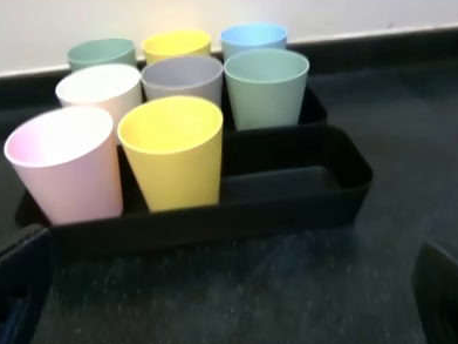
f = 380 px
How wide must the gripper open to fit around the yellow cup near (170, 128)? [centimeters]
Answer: 6.7 centimeters or so.
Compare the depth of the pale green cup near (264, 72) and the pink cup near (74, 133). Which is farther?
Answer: The pale green cup lies farther out.
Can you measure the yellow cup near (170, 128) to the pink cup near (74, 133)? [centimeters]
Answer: Around 8.1 centimeters.
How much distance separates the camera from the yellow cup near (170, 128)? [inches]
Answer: It's about 12.6 inches away.
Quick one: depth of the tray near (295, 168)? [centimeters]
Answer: Close to 36.4 centimeters.
